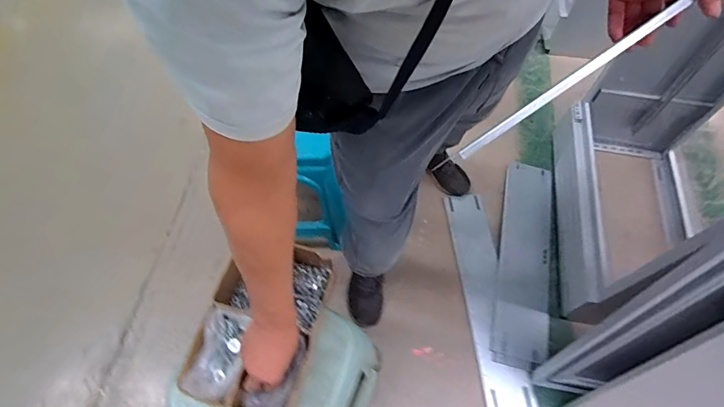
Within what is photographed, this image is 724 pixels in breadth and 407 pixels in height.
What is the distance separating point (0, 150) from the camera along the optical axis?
4.521 feet

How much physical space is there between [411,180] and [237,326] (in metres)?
0.38

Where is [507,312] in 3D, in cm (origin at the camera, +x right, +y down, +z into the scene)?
(42.4, 31.8, 123.0)

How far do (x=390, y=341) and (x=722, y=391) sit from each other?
82.0cm

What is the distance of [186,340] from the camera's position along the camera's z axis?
3.970ft

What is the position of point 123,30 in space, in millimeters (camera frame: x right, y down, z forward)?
(-1047, -759, 1787)

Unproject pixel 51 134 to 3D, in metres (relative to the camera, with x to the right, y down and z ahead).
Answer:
(-1.185, -0.263, 1.550)

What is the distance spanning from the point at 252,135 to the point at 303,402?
55.2 centimetres

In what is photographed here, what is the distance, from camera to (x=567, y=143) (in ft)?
4.70

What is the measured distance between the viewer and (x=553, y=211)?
139.3 centimetres

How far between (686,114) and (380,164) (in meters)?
1.30

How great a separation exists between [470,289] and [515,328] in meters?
0.16

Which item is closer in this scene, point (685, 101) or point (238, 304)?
point (238, 304)

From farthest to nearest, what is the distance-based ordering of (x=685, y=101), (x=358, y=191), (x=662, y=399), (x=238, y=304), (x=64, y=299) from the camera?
(x=64, y=299)
(x=685, y=101)
(x=662, y=399)
(x=238, y=304)
(x=358, y=191)

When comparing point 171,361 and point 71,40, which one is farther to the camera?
point 71,40

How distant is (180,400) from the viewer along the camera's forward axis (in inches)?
27.13

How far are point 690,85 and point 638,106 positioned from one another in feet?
0.45

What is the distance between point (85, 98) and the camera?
1.64m

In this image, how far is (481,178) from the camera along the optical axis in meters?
1.45

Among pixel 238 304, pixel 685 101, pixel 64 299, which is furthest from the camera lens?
pixel 64 299

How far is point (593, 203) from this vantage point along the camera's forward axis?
48.29 inches

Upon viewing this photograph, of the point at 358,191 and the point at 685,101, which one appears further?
the point at 685,101

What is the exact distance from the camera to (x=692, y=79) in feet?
4.15
